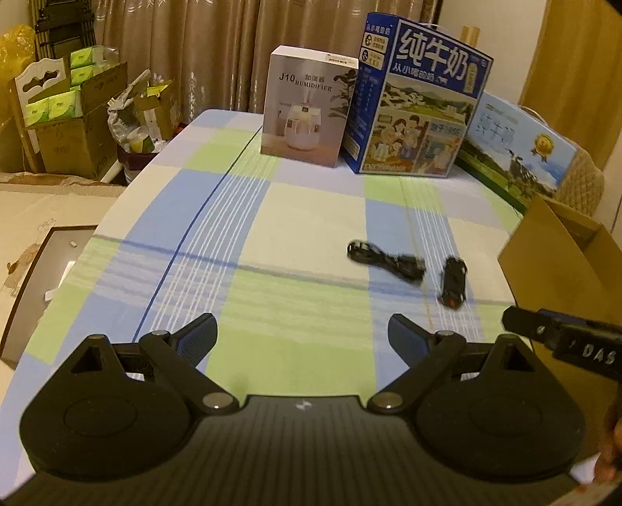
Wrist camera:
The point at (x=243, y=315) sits 0.261 m from the camera.
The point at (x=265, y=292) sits 0.286 m from the camera.
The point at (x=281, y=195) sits 0.403 m from the camera.
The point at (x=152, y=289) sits 0.263 m from the camera.
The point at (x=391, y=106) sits 0.399 m from the camera.
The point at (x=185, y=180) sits 0.398 m from the camera.
